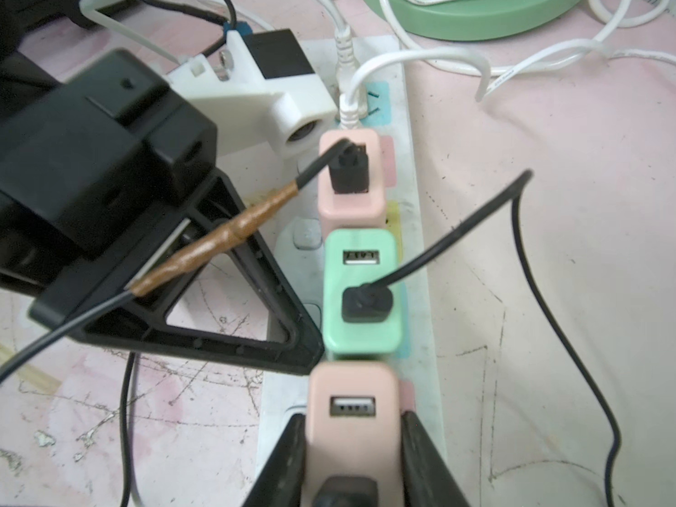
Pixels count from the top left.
From the camera's point of view, how much farther is the surface at (581, 170) than the black plug at (343, 502)?
a: 130 mm b: 225 mm
a
How far does the flowered mat at (626, 271) sit from the power strip at (423, 375)?
a: 141 mm b: 80 mm c: 45 mm
a
Depth reading at the flowered mat at (626, 271)?
a: 169 mm b: 46 mm c: 325 mm d: 88 mm
a
Could you check which is nearer to the camera, the power strip at (423, 375) or the green adapter at (362, 336)?
a: the green adapter b: the power strip
a
